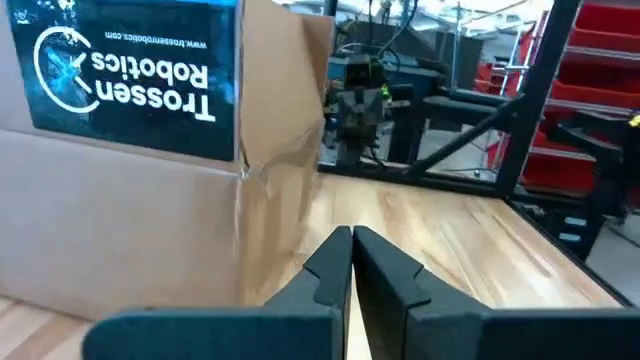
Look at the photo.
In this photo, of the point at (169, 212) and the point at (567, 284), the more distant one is the point at (567, 284).
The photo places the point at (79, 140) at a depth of 8 inches.
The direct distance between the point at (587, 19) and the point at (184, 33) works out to 43 inches.
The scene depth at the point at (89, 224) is 9 inches.
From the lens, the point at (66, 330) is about 10 inches away.
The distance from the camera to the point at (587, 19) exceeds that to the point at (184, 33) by 26 inches.
